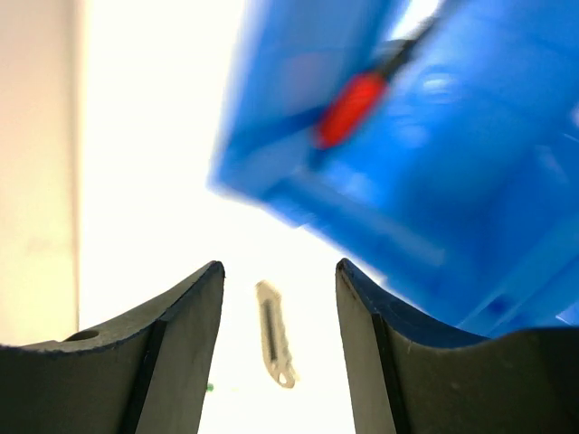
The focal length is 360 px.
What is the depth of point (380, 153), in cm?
25.0
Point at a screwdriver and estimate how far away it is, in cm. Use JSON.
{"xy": [360, 94], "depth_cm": 22.1}
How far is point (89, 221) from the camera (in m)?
0.466
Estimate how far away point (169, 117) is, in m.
0.328
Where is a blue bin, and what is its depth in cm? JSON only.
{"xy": [450, 192], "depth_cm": 23.8}
